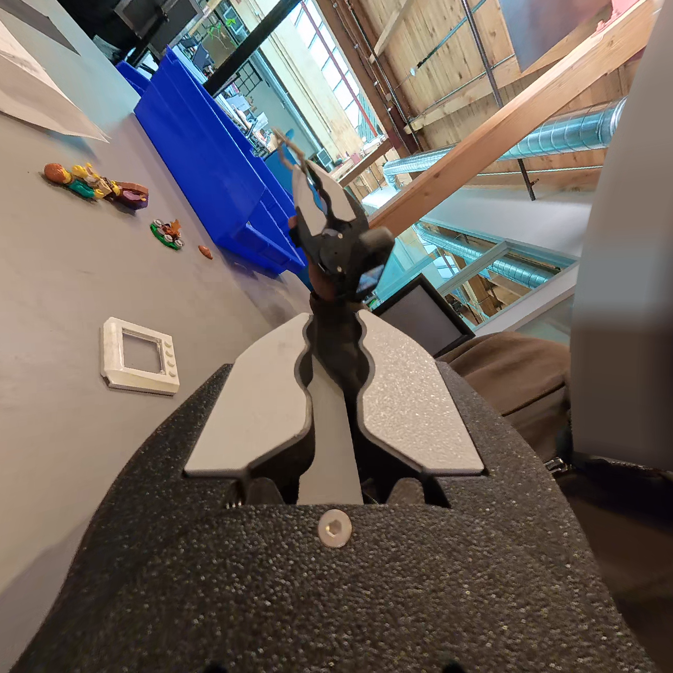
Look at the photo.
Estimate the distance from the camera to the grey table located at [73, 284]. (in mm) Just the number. 166
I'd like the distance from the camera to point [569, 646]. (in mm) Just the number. 38
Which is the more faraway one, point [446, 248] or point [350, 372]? point [446, 248]
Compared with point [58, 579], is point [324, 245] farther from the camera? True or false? True.
